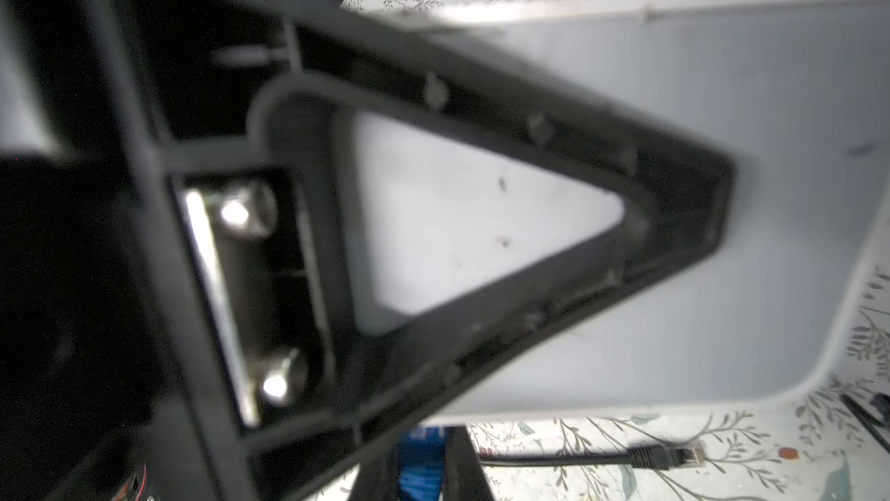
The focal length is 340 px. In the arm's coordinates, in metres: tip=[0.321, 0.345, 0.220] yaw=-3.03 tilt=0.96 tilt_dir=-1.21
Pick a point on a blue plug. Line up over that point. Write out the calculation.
Blue plug: pixel (416, 471)
Spot straight below the gripper: (418, 432)
Error right in the picture ≈ 0.007 m
Error up in the picture ≈ -0.006 m
Picture right, in the arm's axes = (cos(yaw), sin(yaw)) = (cos(-3.03), sin(-3.03)) = (-0.994, -0.111)
Picture up, in the arm's axes = (-sin(yaw), cos(yaw)) = (0.111, -0.994)
Move = error right × picture right + error up × picture up = 0.007 × (-0.994, -0.111) + (-0.006) × (0.111, -0.994) = (-0.008, 0.005) m
Target = tip + move = (0.321, 0.345) + (-0.008, 0.005) = (0.313, 0.350) m
Distance to move = √((-0.008)² + 0.005²) = 0.009 m
Lined up before the move (within 0.02 m)? 0.009 < 0.02, so yes
